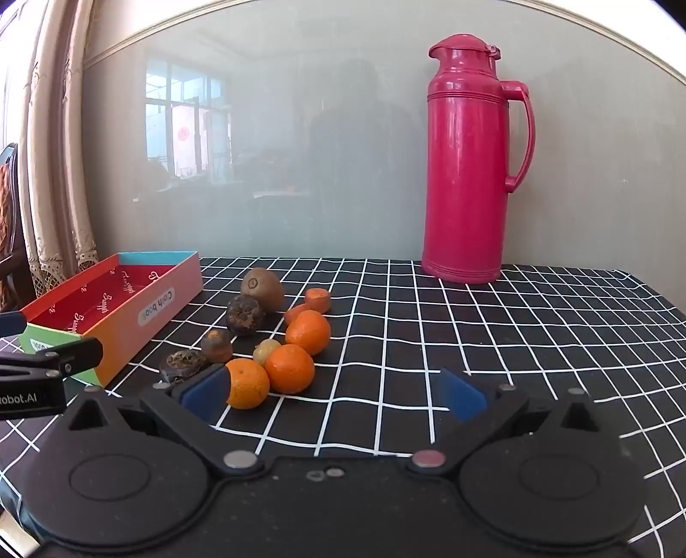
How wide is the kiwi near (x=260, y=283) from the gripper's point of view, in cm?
Roughly 3.6 cm.
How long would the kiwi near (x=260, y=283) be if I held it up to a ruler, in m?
Roughly 0.055 m.
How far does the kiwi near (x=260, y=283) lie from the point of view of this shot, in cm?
Roughly 35.2 cm.
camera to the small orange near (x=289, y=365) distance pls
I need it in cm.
Roughly 24.6 cm.
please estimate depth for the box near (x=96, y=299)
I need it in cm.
Roughly 40.0 cm.
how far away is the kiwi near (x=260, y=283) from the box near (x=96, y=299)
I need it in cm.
Roughly 29.8 cm.
